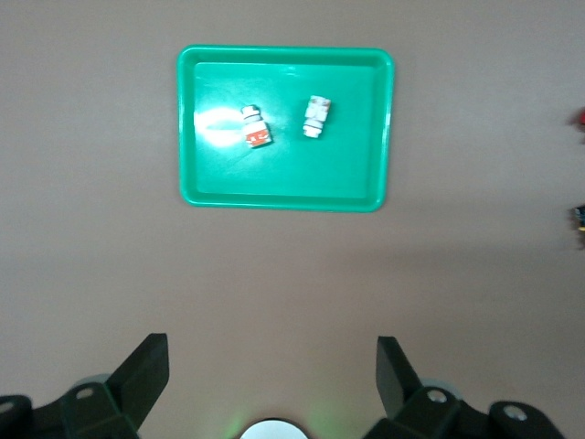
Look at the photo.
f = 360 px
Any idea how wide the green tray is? 33.7cm
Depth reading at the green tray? 60.2cm
